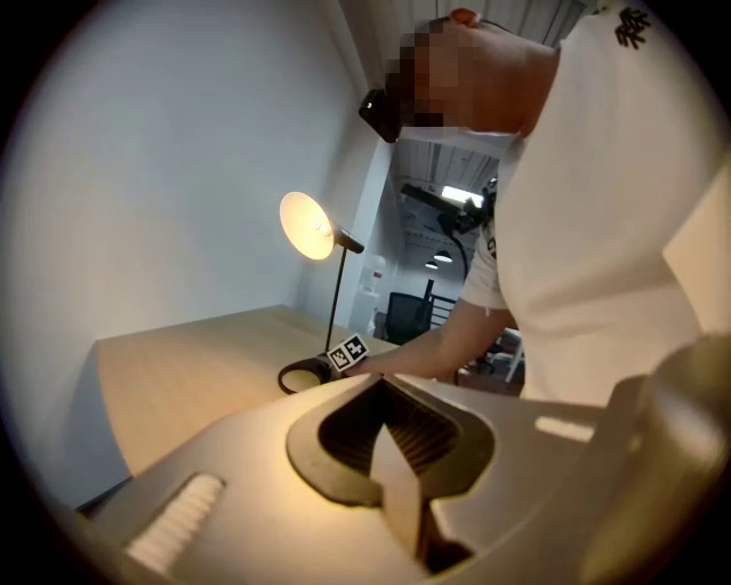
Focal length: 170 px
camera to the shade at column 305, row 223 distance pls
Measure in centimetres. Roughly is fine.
33 centimetres.
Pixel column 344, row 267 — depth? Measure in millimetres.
1295 millimetres.
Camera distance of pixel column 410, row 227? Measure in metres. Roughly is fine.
3.74 metres.
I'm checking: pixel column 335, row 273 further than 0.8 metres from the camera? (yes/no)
Yes.
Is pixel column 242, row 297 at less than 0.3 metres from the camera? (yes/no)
No.
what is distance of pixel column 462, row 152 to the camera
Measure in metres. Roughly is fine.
1.67 metres.
